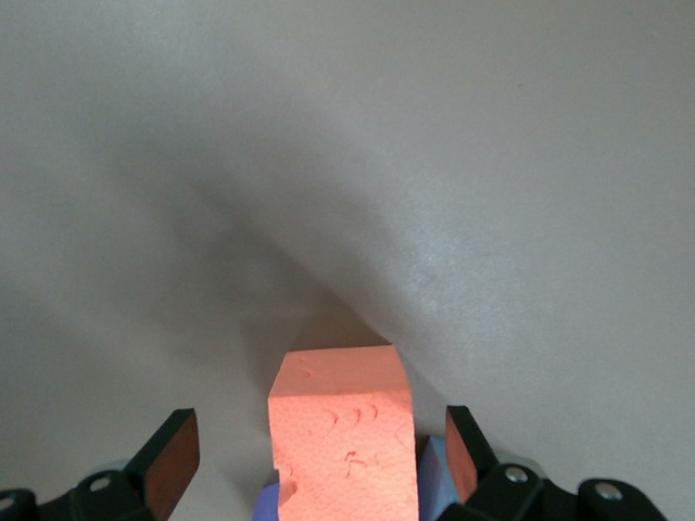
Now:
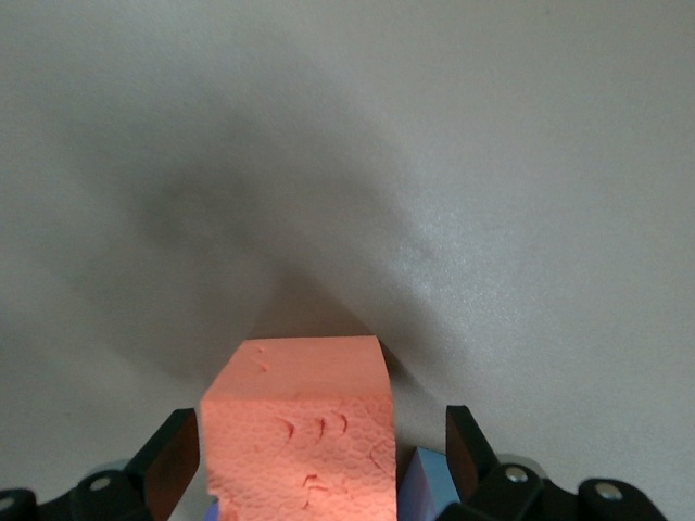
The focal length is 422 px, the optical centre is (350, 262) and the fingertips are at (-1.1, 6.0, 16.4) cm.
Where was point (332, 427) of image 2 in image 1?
[366, 415]
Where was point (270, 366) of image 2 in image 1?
[313, 371]
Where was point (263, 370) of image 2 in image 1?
[308, 374]
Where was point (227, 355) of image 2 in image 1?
[277, 364]
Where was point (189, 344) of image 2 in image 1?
[243, 356]
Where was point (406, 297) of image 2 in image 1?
[416, 313]
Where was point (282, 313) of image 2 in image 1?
[317, 329]
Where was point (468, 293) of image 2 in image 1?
[466, 308]
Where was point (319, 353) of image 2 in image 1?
[350, 360]
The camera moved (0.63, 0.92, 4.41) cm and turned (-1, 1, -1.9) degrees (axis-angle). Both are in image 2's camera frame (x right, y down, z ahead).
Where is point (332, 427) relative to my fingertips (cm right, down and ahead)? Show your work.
Same point in image 1: (366, 415)
Lens distortion: small
Corrected for the turn = (366, 415) rotated by (1, -1, 1.9) degrees = (354, 407)
Disparity in x = 354 - 332 = 22 px
Pixels from centre = 354 - 350 = 4 px
Depth = (focal length * move right - pixels from centre * move ahead) / disparity = (422 * 0.63 - 4 * 4.41) / 22 = (265.86 - 17.64) / 22 = 248.22 / 22 = 11.3 cm
Right of the camera = (x - centre x) * depth / focal length = (332 - 350) * 11.3 / 422 = -0.5 cm
Down from the camera = (y - centre y) * depth / focal length = (427 - 262) * 11.3 / 422 = 4.4 cm
From the fingertips = (right, down, depth) - fingertips = (-0.5, 4.4, 11.3) - (-1.1, 6.0, 16.4) = (0.6, -1.6, -5.1) cm
Between the fingers? no
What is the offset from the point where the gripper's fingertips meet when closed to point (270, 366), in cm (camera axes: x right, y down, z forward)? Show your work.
Same point in image 1: (313, 371)
Lens distortion: small
Corrected for the turn = (313, 371) rotated by (1, -1, 1.9) degrees = (302, 362)
Disparity in x = 302 - 270 = 32 px
Pixels from centre = 302 - 350 = -48 px
Depth = (focal length * move right - pixels from centre * move ahead) / disparity = (422 * 0.63 - (-48) * 4.41) / 32 = (265.86 - (-211.68)) / 32 = 477.54 / 32 = 14.9 cm
Right of the camera = (x - centre x) * depth / focal length = (270 - 350) * 14.9 / 422 = -2.8 cm
Down from the camera = (y - centre y) * depth / focal length = (366 - 262) * 14.9 / 422 = 3.7 cm
From the fingertips = (right, down, depth) - fingertips = (-2.8, 3.7, 14.9) - (-1.1, 6.0, 16.4) = (-1.7, -2.3, -1.5) cm
Between the fingers? no
